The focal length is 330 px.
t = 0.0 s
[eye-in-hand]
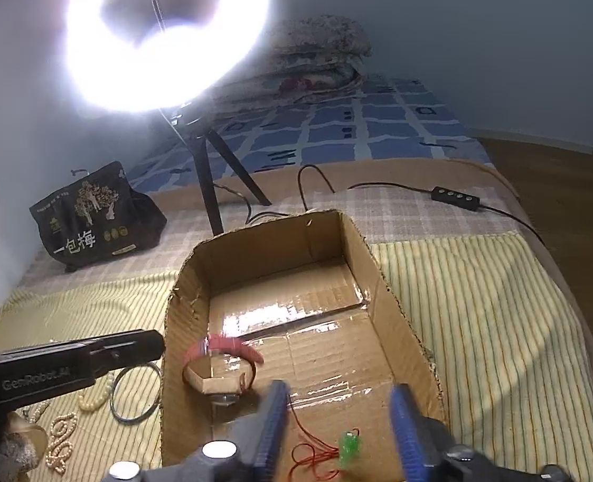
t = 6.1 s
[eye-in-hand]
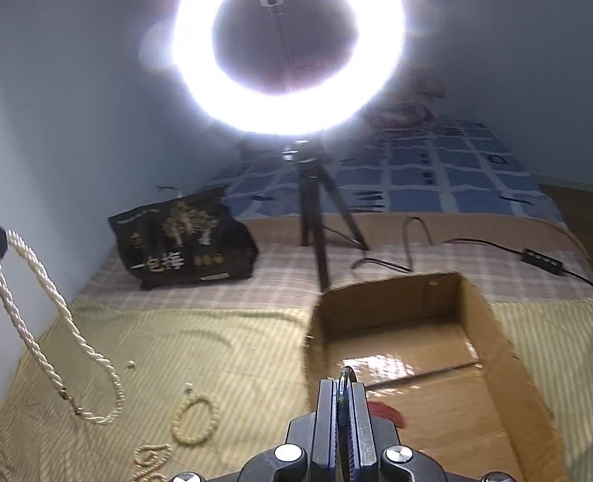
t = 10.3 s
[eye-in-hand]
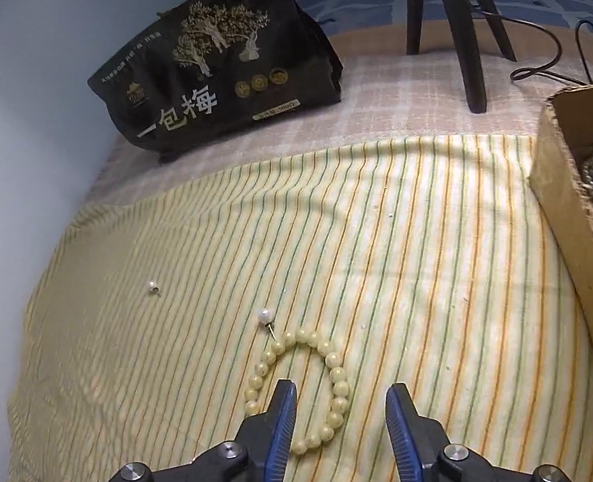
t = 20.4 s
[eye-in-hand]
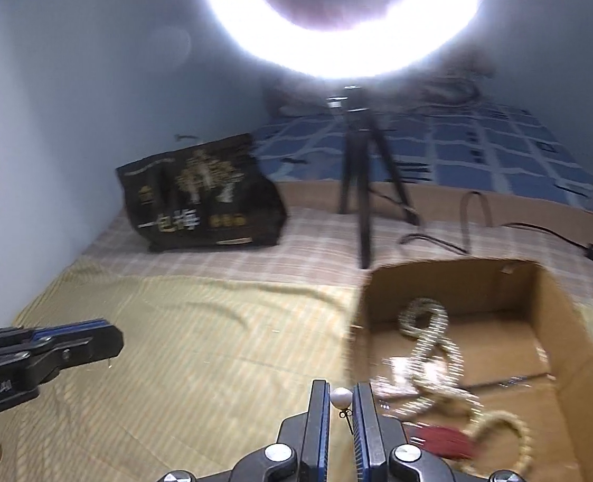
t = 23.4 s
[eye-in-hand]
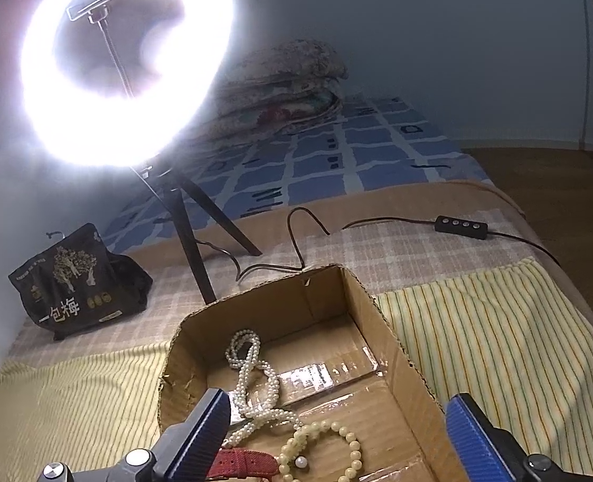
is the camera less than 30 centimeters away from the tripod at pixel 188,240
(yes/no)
no
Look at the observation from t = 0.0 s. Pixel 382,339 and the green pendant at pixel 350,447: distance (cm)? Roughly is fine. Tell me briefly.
Looks like 10 centimeters.
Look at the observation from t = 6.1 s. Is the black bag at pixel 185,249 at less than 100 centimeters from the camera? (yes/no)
yes
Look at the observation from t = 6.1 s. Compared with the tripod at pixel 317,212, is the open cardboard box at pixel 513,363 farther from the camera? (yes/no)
no
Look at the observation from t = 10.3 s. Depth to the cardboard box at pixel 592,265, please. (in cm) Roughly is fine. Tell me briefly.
8 centimeters from the camera.
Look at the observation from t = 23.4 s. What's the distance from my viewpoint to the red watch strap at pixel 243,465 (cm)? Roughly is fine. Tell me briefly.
About 16 centimeters.
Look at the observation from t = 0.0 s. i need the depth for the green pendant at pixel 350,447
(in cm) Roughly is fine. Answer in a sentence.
The green pendant at pixel 350,447 sits about 18 centimeters away.
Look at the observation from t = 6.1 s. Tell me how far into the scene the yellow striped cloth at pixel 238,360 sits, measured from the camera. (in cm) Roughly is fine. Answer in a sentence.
I'd estimate 36 centimeters.
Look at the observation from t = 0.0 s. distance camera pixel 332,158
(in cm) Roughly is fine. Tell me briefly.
64 centimeters.
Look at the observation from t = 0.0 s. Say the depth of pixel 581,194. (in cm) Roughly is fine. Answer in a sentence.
The depth is 98 centimeters.
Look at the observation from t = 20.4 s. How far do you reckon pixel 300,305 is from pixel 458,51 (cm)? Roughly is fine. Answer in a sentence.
That's roughly 93 centimeters.
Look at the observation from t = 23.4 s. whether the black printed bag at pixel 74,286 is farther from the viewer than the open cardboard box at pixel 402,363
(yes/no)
yes
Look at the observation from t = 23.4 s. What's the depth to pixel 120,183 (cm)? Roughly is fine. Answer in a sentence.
It's roughly 101 centimeters from the lens.
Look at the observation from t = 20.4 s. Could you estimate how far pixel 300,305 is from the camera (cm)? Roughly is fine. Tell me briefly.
32 centimeters or so.
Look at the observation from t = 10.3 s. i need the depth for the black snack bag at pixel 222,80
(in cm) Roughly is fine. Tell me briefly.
Around 28 centimeters.
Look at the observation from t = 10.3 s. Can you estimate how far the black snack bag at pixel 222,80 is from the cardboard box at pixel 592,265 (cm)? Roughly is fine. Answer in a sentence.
I'd say 31 centimeters.
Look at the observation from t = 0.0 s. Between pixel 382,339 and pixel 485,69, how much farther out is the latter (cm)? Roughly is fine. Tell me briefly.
101 centimeters, approximately.
